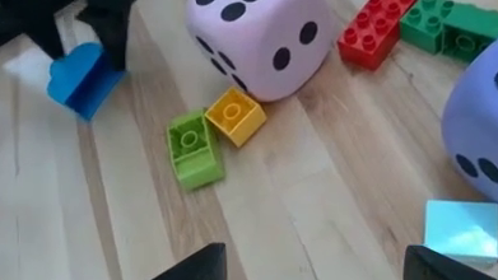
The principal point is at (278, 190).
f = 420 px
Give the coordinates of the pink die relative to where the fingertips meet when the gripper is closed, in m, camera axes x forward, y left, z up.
(0.151, 0.023, 0.130)
